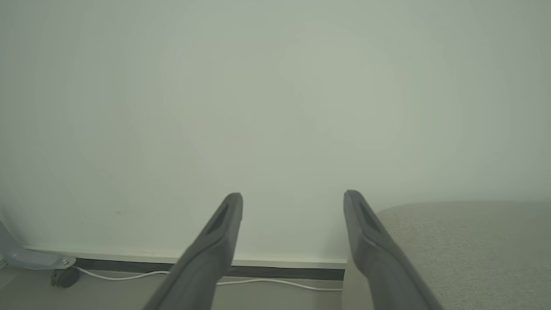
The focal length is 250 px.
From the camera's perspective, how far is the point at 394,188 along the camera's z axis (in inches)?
21.65

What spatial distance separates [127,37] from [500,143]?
29.44 inches

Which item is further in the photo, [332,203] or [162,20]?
[332,203]

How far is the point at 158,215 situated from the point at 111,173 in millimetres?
146

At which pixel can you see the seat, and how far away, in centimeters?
(499, 259), 25.9 centimeters

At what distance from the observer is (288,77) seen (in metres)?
0.48

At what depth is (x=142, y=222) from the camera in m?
0.67

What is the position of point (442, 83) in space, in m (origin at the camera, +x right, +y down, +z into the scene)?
(0.304, -0.131, 0.451)

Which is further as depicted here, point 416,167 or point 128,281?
point 128,281

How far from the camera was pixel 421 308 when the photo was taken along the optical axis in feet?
0.18

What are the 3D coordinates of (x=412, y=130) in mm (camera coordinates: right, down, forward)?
(271, -49, 493)

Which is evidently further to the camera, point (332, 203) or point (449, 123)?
point (332, 203)

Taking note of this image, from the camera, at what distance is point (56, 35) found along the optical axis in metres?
0.49

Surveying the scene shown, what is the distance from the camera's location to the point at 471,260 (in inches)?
10.46

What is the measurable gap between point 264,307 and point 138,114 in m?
0.53

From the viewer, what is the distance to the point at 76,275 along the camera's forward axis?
71.2 cm

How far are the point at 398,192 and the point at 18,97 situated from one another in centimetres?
85.6

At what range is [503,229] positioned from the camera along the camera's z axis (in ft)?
0.99
